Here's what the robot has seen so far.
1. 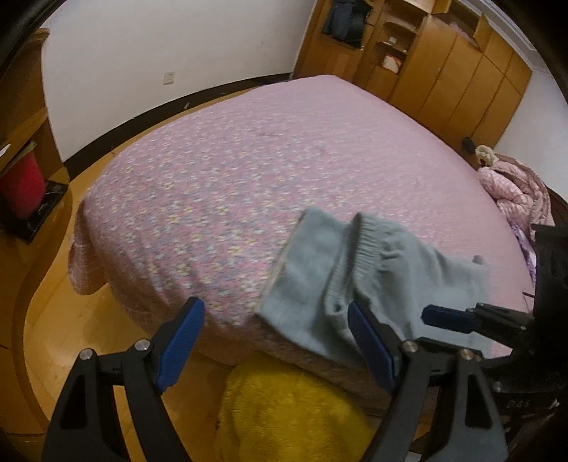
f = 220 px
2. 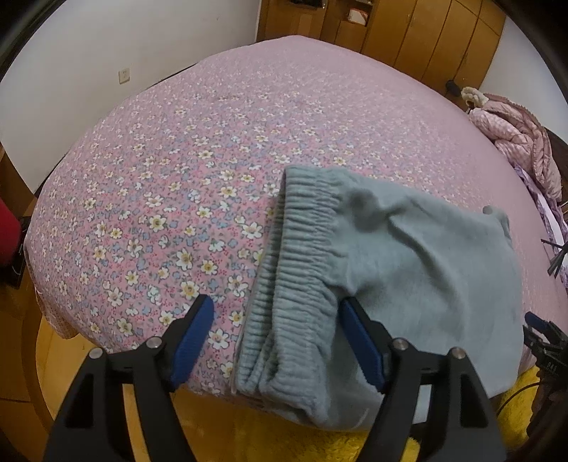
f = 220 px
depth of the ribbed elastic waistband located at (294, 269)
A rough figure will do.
Around 10cm
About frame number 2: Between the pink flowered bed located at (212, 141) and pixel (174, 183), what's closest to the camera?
Pixel (174, 183)
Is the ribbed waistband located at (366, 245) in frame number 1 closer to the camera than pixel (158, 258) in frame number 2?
No
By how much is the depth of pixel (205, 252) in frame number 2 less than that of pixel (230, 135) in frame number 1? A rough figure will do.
17cm
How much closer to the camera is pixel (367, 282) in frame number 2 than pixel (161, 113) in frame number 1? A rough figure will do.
96cm
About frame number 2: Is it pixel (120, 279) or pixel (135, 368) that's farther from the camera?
Pixel (120, 279)
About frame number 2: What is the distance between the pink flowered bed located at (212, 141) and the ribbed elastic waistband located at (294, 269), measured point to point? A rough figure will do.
Around 14cm
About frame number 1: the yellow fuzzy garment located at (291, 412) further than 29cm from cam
No
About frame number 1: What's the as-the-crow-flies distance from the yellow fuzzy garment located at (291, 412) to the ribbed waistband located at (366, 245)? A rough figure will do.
Around 17cm
